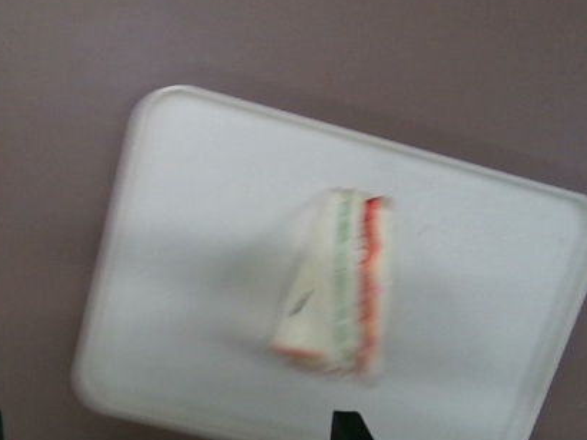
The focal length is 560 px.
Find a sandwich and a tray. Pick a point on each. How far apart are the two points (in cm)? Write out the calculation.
Sandwich: at (338, 291), depth ≈ 44.5 cm
Tray: at (196, 248), depth ≈ 43.7 cm
Offset in the image plane ≈ 11.8 cm
Depth offset = 44.5 - 43.7 = 0.8 cm
Straight-line distance = √(offset in the image plane² + depth offset²) = √(11.8² + 0.8²) = 11.8 cm
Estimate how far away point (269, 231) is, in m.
0.436
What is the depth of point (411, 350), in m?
0.455
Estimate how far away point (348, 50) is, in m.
0.417
